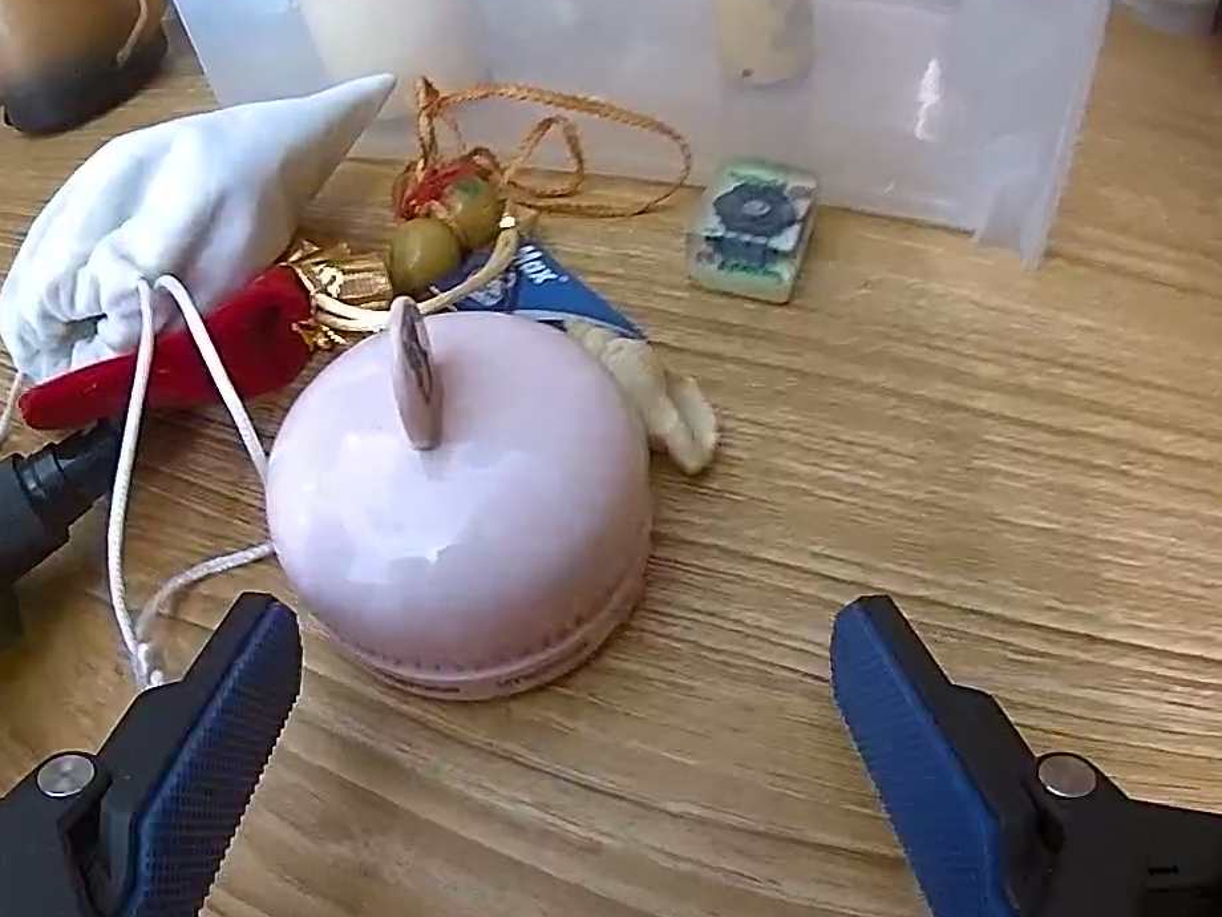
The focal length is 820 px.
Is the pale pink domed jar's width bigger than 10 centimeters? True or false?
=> false
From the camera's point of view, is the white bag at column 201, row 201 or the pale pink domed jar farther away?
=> the white bag
